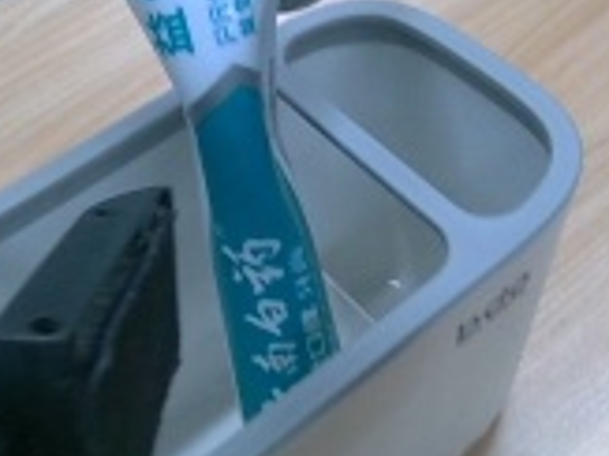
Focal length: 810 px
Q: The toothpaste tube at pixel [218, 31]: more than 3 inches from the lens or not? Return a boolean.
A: True
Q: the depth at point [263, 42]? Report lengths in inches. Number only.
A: 5.4
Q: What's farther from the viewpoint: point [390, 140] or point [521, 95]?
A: point [390, 140]
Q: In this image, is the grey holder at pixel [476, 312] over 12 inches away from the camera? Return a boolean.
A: False
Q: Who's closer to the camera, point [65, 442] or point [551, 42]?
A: point [65, 442]
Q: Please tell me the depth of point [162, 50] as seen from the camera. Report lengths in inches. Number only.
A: 5.4
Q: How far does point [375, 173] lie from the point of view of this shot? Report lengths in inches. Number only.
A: 6.3
